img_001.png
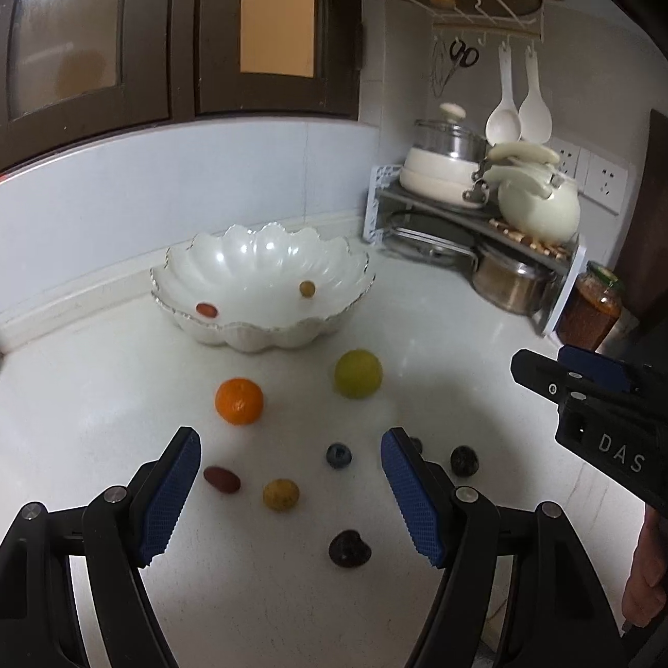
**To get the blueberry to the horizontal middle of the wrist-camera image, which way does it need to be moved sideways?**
left

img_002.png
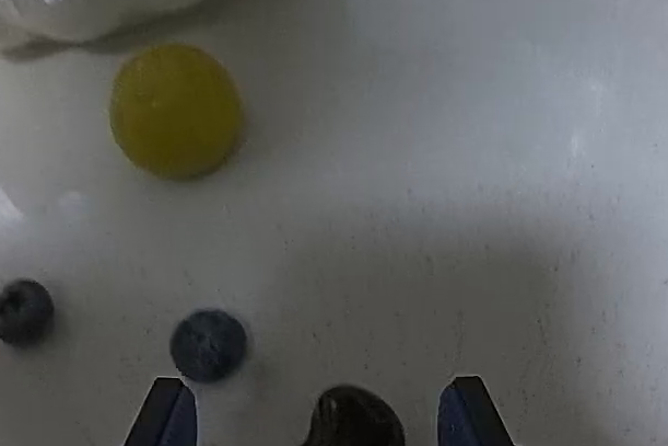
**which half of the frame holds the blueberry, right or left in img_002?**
left

